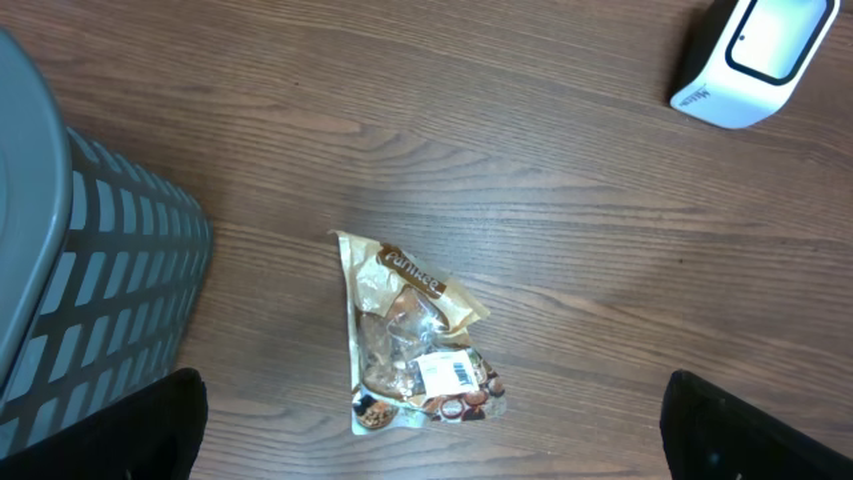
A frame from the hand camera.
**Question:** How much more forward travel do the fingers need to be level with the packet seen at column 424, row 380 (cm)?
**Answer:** 24.8 centimetres

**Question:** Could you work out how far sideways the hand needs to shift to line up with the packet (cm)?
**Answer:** 0.4 centimetres left

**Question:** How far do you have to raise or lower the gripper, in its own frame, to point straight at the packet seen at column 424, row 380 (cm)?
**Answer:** 23.5 centimetres down

